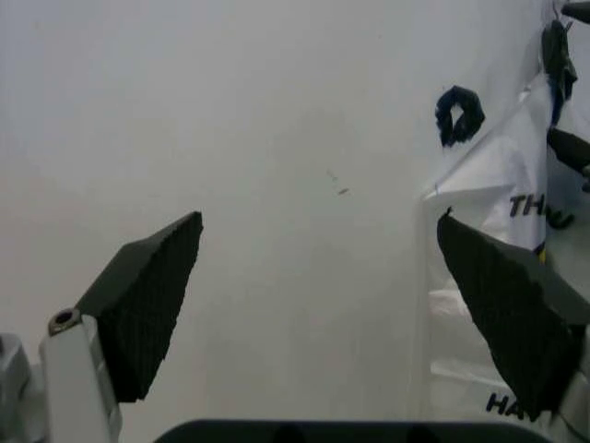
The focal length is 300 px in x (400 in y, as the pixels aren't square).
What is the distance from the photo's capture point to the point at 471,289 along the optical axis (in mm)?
101

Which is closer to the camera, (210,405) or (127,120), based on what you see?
(127,120)

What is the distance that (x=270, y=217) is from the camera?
0.344 metres

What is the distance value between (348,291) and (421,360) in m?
0.119

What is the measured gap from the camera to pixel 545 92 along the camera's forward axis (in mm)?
338

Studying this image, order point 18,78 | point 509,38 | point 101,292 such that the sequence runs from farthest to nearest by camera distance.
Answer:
point 509,38
point 18,78
point 101,292

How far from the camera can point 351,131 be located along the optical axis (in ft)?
1.126

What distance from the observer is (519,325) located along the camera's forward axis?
0.082 metres

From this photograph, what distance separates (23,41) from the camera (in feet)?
0.939

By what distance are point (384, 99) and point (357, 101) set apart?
0.109 feet

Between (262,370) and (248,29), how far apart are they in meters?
0.293

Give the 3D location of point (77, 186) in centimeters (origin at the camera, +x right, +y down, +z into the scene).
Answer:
(-23.0, -2.9, 31.1)

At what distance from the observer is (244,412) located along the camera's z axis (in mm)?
371

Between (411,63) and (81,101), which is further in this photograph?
(411,63)

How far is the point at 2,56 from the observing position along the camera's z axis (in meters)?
0.286

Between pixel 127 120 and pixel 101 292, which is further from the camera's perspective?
pixel 127 120

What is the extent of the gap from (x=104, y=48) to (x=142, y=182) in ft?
0.345

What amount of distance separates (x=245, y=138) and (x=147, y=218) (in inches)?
4.97

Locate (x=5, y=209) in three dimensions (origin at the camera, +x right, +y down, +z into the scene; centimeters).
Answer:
(-30.1, -1.2, 30.5)

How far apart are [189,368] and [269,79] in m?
0.268

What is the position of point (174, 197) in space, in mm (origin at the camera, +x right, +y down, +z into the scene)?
(-133, -22, 326)

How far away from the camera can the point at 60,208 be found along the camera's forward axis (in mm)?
311

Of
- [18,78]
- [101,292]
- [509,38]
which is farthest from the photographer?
[509,38]
